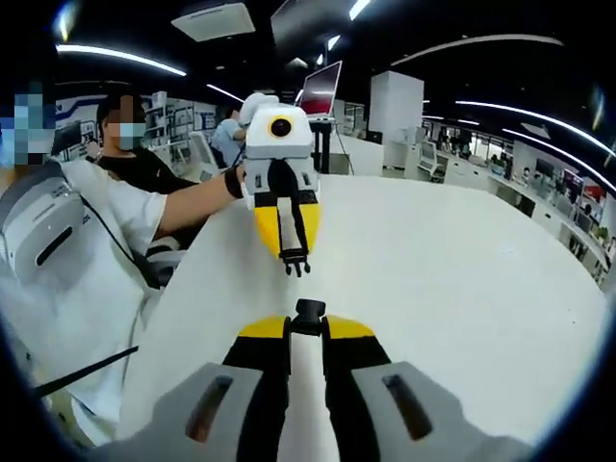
The scene depth at the monitor near (323, 88) is 66.5 cm.
The spot at (283, 273) is at a depth of 22.4 cm.
From where the picture was taken, the spot at (403, 163) is about 420.2 cm away.
Of the spot at (294, 198) and the spot at (253, 245), the more remote from the camera is the spot at (253, 245).
The depth of the spot at (450, 370) is 10.9 cm.
The estimated depth of the spot at (333, 234) from the camera is 30.8 cm.
The monitor near (323, 88) and the spot at (403, 163) sit about 428.5 cm from each other.
Between the spot at (181, 135) and the spot at (333, 234), the distance is 594.5 cm.
